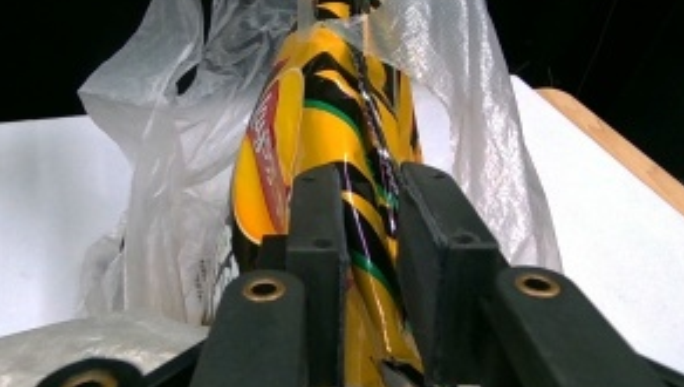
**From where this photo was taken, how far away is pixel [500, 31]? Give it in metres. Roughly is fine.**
I'd estimate 1.41 metres.

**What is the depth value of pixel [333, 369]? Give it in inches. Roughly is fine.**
About 3 inches from the camera.

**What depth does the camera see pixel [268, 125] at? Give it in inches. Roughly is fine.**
It's about 6 inches away.

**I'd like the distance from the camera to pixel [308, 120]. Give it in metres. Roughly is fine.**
That's 0.14 metres.

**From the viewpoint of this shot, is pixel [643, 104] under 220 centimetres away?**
Yes

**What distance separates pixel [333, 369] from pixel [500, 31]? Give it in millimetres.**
Estimated: 1477 millimetres.

